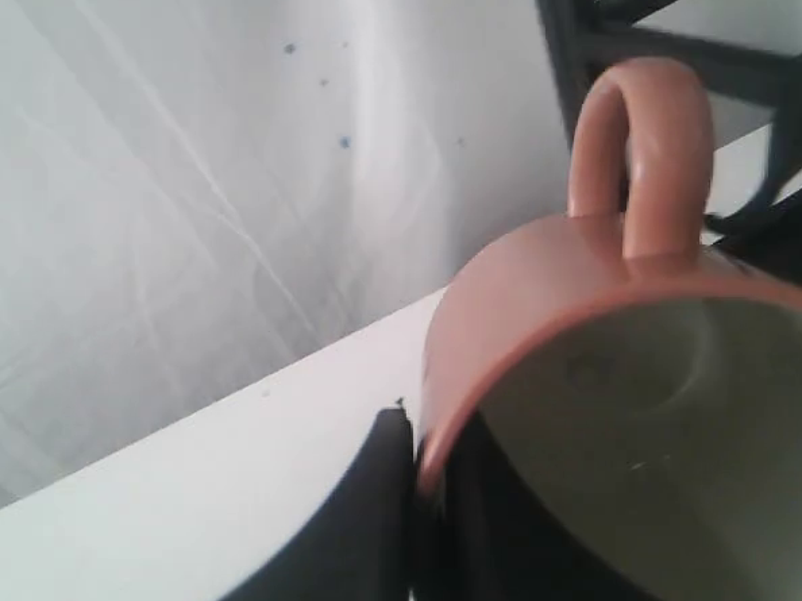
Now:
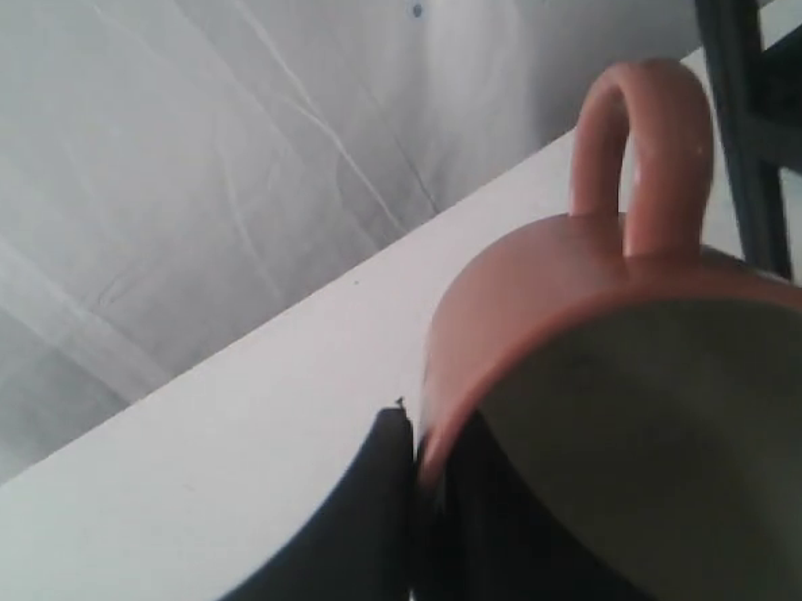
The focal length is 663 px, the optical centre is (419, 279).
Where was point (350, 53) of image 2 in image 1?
[279, 171]
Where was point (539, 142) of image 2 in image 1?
[452, 265]
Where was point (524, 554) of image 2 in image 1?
on the gripper
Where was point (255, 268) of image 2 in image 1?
[158, 365]
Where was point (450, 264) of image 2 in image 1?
[356, 385]
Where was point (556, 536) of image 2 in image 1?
on the gripper
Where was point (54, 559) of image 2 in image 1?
out of view
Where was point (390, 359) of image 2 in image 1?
[287, 485]
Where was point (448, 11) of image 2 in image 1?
[377, 143]
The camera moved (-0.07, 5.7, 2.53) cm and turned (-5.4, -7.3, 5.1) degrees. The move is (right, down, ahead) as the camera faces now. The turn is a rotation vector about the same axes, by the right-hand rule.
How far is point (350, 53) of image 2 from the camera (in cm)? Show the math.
Same point in image 1: (279, 171)
Lens distortion: small
With the camera's turn undone = (279, 171) rotated by (5.4, 7.3, -5.1) degrees = (352, 118)
Parallax in y = 118 - 53 = 65 px
Pixels from centre = 118 - 279 = -161 px
Depth = (focal length · move down - pixels from centre · move ahead) / parallax = (663 · 5.7 - (-161) · 2.53) / 65 = (3779.1 - (-407.33)) / 65 = 4186.43 / 65 = 64.4 cm
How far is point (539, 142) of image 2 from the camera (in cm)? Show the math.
Same point in image 1: (452, 265)
Lens distortion: small
With the camera's turn undone = (452, 265) rotated by (5.4, 7.3, -5.1) degrees = (534, 195)
Parallax in y = 195 - 142 = 53 px
Pixels from centre = 195 - 279 = -84 px
Depth = (focal length · move down - pixels from centre · move ahead) / parallax = (663 · 5.7 - (-84) · 2.53) / 53 = (3779.1 - (-212.52)) / 53 = 3991.62 / 53 = 75.3 cm
